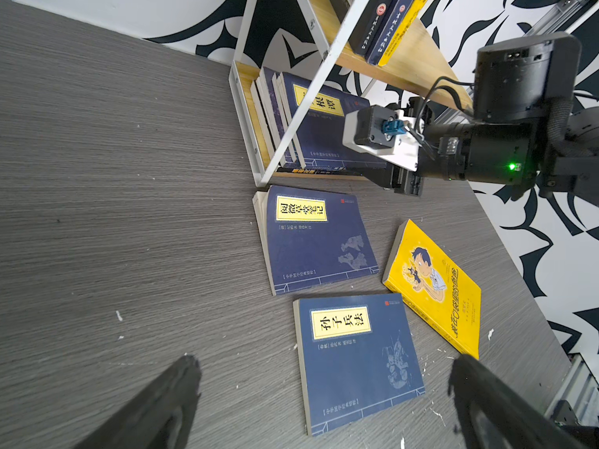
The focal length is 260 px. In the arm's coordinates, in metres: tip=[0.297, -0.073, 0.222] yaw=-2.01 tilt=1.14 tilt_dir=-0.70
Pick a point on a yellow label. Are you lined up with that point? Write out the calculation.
Yellow label: pixel (338, 322)
Spot straight below the gripper: (210, 401)
Offset right in the image ≈ 0.141 m
Offset up in the image ≈ 0.084 m
Image right, in the arm's axes = (cos(yaw), sin(yaw)) = (cos(-2.01), sin(-2.01)) = (-0.425, -0.905)
Image up, in the arm's axes = (-sin(yaw), cos(yaw)) = (0.905, -0.425)
Move = offset right × image right + offset up × image up = 0.141 × (-0.425, -0.905) + 0.084 × (0.905, -0.425) = (0.016, -0.163) m
New position = tip + move = (0.297, -0.073) + (0.016, -0.163) = (0.313, -0.236) m
Length of the move = √(0.016² + (-0.163)²) = 0.164 m
Lined up (within 0.02 m)? 0.164 ≥ 0.02, so no
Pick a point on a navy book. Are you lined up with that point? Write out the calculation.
Navy book: pixel (357, 353)
Spot straight below the gripper: (210, 401)
Offset right in the image ≈ 0.169 m
Offset up in the image ≈ 0.051 m
Image right, in the arm's axes = (cos(yaw), sin(yaw)) = (cos(-2.01), sin(-2.01)) = (-0.425, -0.905)
Image up, in the arm's axes = (-sin(yaw), cos(yaw)) = (0.905, -0.425)
Move = offset right × image right + offset up × image up = 0.169 × (-0.425, -0.905) + 0.051 × (0.905, -0.425) = (-0.026, -0.175) m
New position = tip + move = (0.297, -0.073) + (-0.026, -0.175) = (0.271, -0.248) m
Length of the move = √((-0.026)² + (-0.175)²) = 0.177 m
Lined up (within 0.02 m)? 0.177 ≥ 0.02, so no
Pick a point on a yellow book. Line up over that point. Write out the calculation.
Yellow book: pixel (441, 292)
Spot straight below the gripper: (210, 401)
Offset right in the image ≈ 0.360 m
Offset up in the image ≈ 0.159 m
Image right, in the arm's axes = (cos(yaw), sin(yaw)) = (cos(-2.01), sin(-2.01)) = (-0.425, -0.905)
Image up, in the arm's axes = (-sin(yaw), cos(yaw)) = (0.905, -0.425)
Move = offset right × image right + offset up × image up = 0.360 × (-0.425, -0.905) + 0.159 × (0.905, -0.425) = (-0.009, -0.393) m
New position = tip + move = (0.297, -0.073) + (-0.009, -0.393) = (0.288, -0.466) m
Length of the move = √((-0.009)² + (-0.393)²) = 0.393 m
Lined up to begin with (within 0.02 m)? 0.393 ≥ 0.02, so no
